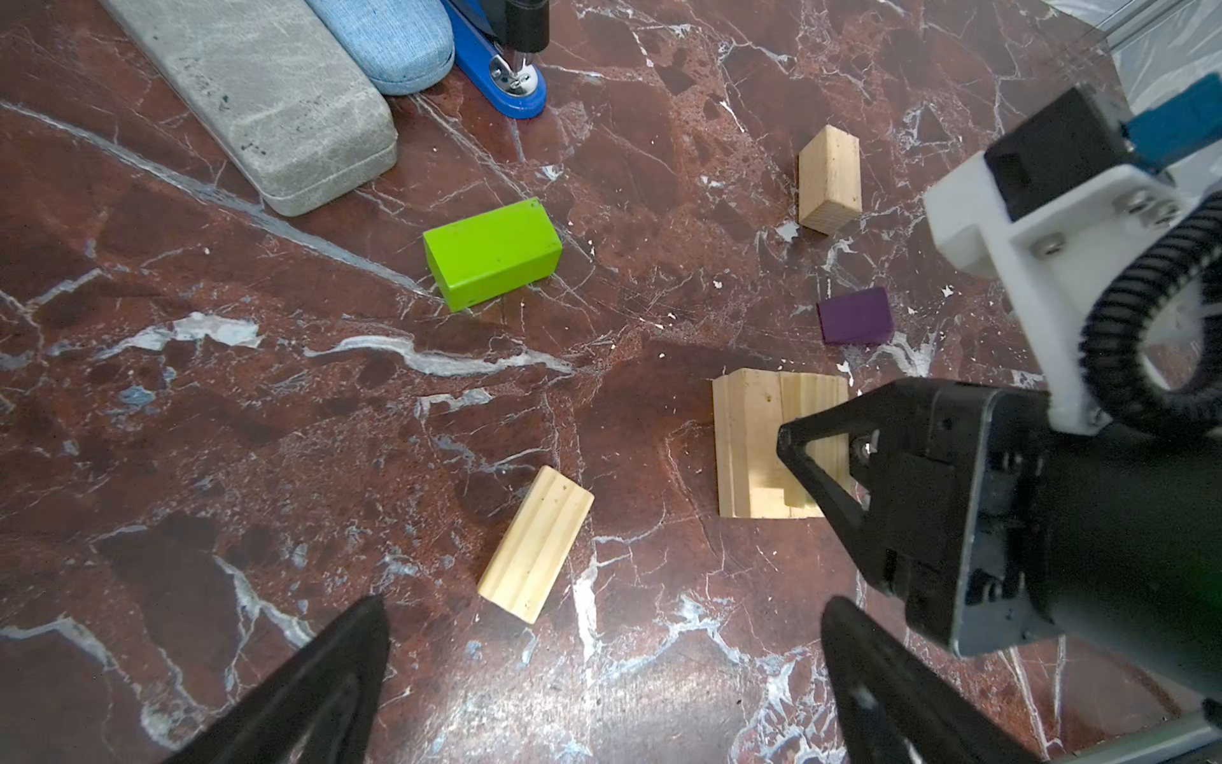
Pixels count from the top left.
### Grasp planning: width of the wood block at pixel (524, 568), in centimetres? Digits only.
3.0

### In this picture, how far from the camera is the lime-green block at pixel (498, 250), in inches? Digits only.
8.3

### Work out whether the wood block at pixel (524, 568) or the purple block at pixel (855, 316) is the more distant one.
purple block

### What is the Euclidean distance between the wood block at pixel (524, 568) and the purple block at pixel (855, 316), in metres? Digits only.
0.259

